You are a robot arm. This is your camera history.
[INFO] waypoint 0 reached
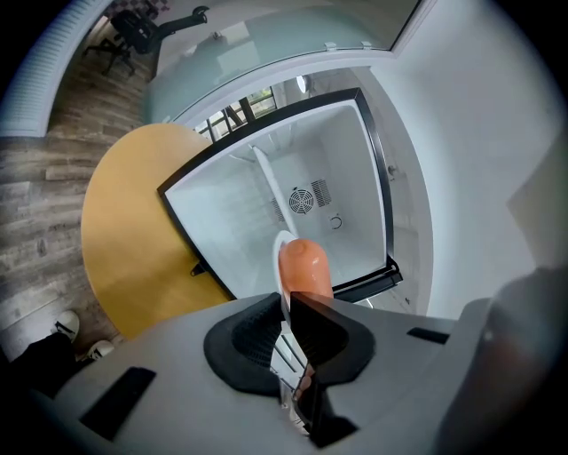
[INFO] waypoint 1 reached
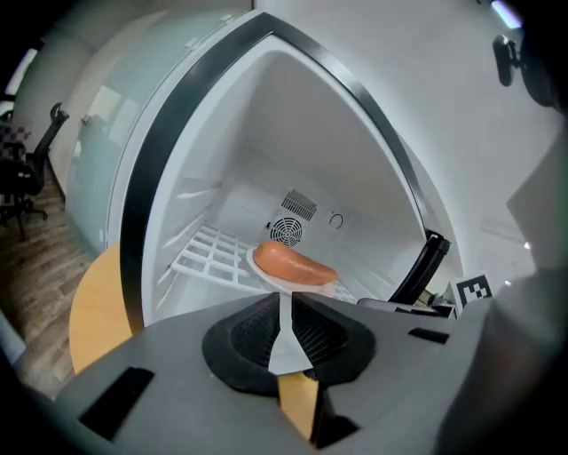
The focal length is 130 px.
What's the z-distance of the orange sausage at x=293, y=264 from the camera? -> 181 millimeters
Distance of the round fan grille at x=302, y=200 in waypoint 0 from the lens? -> 433 millimeters
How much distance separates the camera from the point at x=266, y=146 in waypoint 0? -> 265 millimeters
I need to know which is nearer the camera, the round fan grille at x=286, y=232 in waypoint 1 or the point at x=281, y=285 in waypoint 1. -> the point at x=281, y=285 in waypoint 1
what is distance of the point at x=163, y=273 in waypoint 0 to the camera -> 214 millimeters
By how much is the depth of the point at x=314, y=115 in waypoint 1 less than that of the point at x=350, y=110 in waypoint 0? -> 82 millimeters
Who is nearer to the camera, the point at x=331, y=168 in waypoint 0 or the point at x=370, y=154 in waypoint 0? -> the point at x=370, y=154 in waypoint 0
